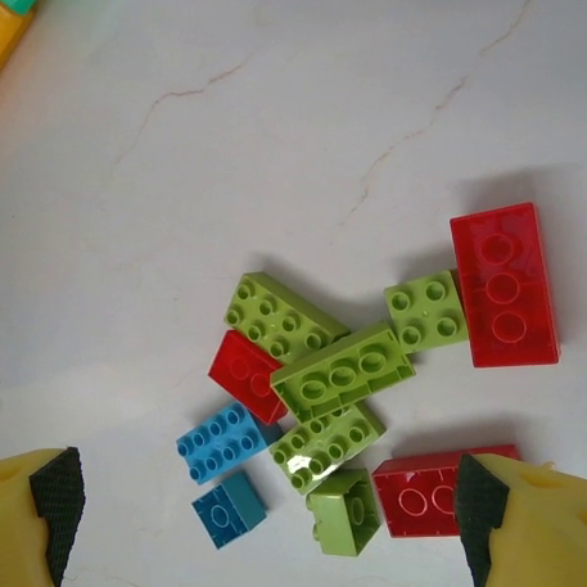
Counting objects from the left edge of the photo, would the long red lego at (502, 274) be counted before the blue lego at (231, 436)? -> No.
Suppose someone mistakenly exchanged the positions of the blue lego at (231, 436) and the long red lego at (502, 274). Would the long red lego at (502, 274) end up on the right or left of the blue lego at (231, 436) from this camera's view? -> Left.
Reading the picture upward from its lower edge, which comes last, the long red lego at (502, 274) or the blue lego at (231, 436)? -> The long red lego.
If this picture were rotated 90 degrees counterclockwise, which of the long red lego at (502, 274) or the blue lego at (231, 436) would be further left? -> The long red lego.
